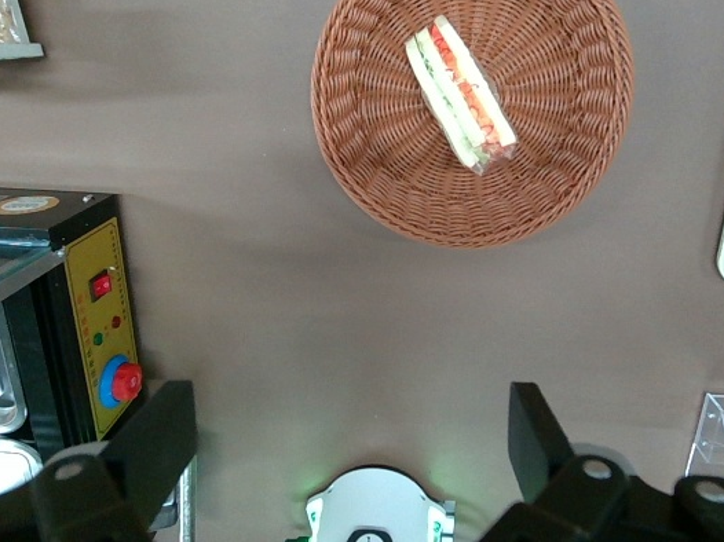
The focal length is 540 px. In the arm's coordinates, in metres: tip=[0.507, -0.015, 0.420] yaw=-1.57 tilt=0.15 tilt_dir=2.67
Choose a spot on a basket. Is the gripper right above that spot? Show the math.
Basket: at (531, 11)
Spot straight below the gripper: (409, 151)
Error right in the image ≈ 0.116 m
Error up in the image ≈ 0.134 m
Image right, in the arm's axes = (cos(yaw), sin(yaw)) = (cos(-1.57), sin(-1.57)) = (0.001, -1.000)
Image up, in the arm's axes = (-sin(yaw), cos(yaw)) = (1.000, 0.001)
Move = error right × image right + error up × image up = 0.116 × (0.001, -1.000) + 0.134 × (1.000, 0.001) = (0.134, -0.116) m
Goal = tip + move = (0.507, -0.015) + (0.134, -0.116) = (0.641, -0.131) m
Distance to move = √(0.134² + (-0.116)²) = 0.177 m
Lined up (within 0.02 m)? 0.177 ≥ 0.02, so no
